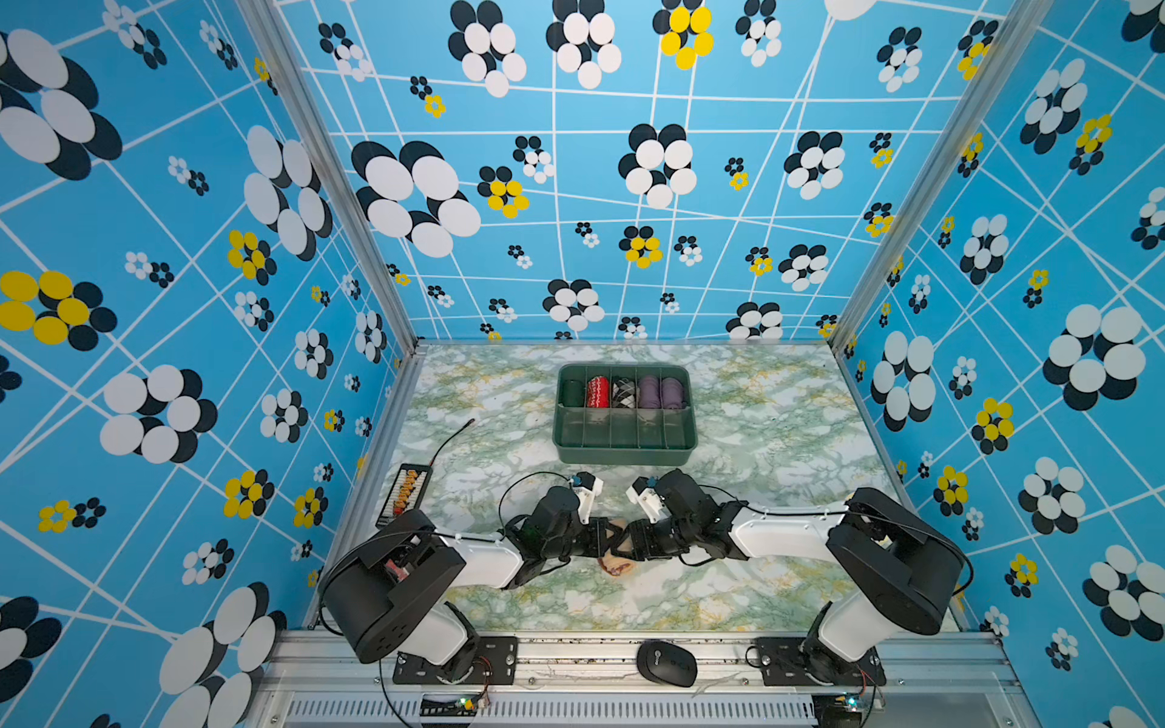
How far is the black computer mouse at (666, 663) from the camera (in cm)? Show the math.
Physical size: about 10.0 cm
Edges: (636, 663), (696, 663)
Apparent size = 696 - 636 = 60 px
Focal length: about 450 px
Distance = focal length * physical size / apparent size = 450 * 10.0 / 60 = 75.0 cm
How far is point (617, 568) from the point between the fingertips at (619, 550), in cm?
3.5
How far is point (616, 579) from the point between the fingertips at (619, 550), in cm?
5.0
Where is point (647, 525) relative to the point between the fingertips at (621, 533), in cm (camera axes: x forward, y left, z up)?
-7.7, -4.3, 4.1
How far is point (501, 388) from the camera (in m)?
1.133
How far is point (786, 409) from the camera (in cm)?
108.7
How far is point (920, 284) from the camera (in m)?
0.949
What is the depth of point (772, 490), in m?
0.949
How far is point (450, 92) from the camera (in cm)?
80.3
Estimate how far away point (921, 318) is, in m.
0.981
